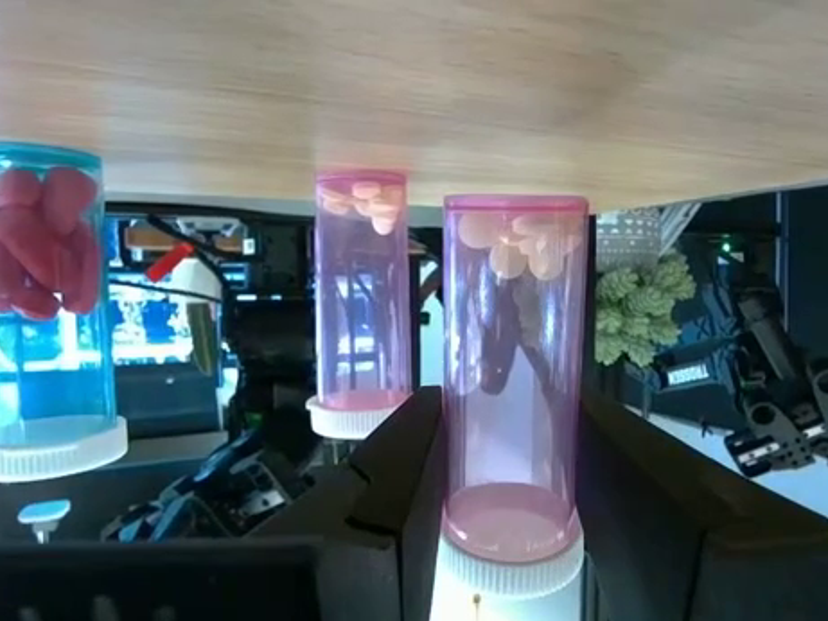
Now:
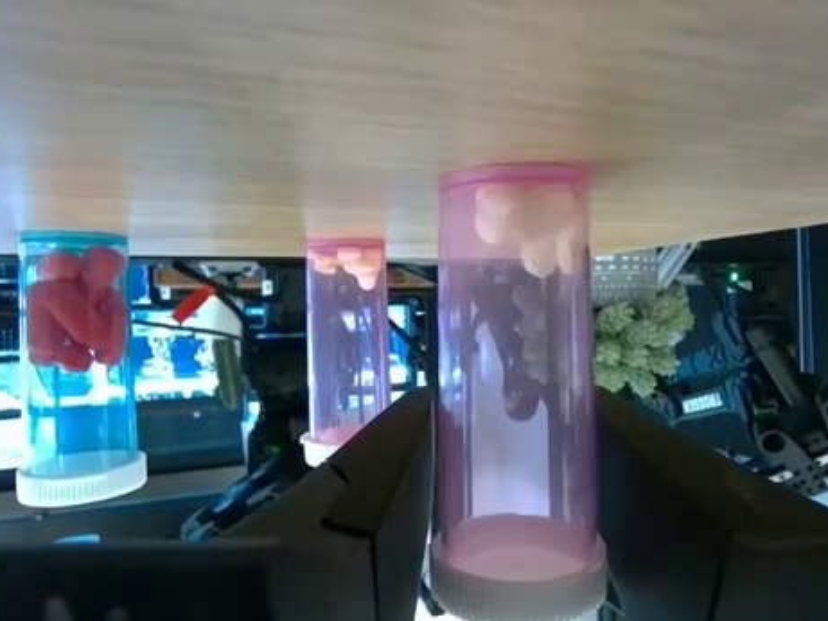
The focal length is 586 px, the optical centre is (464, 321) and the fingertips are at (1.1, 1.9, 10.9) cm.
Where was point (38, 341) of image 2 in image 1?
out of view
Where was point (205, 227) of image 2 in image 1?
[197, 152]
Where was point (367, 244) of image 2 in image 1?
[386, 179]
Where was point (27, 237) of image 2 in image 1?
out of view
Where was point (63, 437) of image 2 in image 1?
[26, 400]
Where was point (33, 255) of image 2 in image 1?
out of view
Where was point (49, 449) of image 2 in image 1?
[9, 414]
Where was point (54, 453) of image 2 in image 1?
[15, 418]
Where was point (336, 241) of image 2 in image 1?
[351, 174]
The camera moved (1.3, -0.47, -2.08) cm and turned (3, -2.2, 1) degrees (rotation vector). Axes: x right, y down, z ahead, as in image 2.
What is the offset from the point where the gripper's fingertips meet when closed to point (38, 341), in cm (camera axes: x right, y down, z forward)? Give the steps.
Same point in image 1: out of view, so can't triangulate
Depth: about 13.3 cm
Right of the camera = (x - centre x) * depth / focal length = (38 - 464) * 13.3 / 586 = -9.7 cm
Down from the camera = (y - centre y) * depth / focal length = (341 - 321) * 13.3 / 586 = 0.5 cm
Offset = (right, down, depth) - fingertips = (-9.7, 0.5, 13.3) - (1.1, 1.9, 10.9) = (-10.8, -1.4, 2.4) cm
Would the fingertips close on that exact spot? no
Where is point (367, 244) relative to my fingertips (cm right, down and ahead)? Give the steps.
Same point in image 1: (386, 179)
Lens distortion: small
Without the rotation = (386, 179) rotated by (-3, 2.2, -1) degrees = (407, 213)
Disparity in x = 407 - 367 = 40 px
Pixels from centre = 407 - 464 = -57 px
Depth = (focal length * move right - pixels from centre * move ahead) / disparity = (586 * 1.3 - (-57) * (-2.08)) / 40 = (761.8 - 118.56) / 40 = 643.24 / 40 = 16.1 cm
Right of the camera = (x - centre x) * depth / focal length = (367 - 464) * 16.1 / 586 = -2.7 cm
Down from the camera = (y - centre y) * depth / focal length = (244 - 321) * 16.1 / 586 = -2.1 cm
Offset = (right, down, depth) - fingertips = (-2.7, -2.1, 16.1) - (1.1, 1.9, 10.9) = (-3.8, -4.0, 5.2) cm
Would the fingertips close on that exact spot? no
